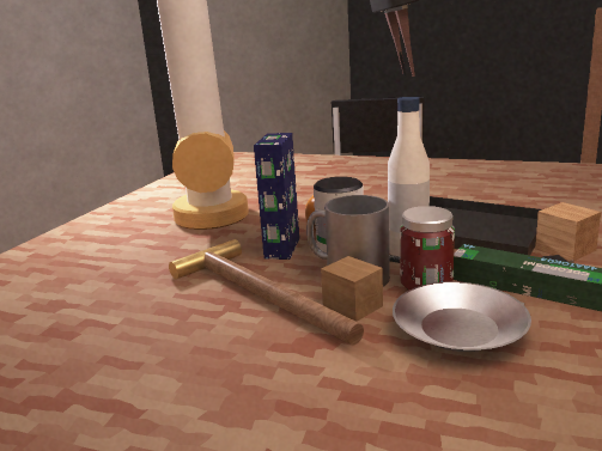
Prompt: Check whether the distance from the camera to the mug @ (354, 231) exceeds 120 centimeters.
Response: Nope.

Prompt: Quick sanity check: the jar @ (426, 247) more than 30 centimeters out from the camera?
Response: Yep.

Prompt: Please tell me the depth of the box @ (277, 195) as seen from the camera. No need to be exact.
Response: 81 centimeters.

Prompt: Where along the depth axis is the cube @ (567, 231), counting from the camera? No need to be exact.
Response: 77 centimeters.

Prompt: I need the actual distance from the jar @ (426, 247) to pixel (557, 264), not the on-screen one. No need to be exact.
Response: 17 centimeters.

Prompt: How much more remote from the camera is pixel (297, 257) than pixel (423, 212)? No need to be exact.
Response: 14 centimeters.

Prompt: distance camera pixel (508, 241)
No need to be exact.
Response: 85 centimeters.

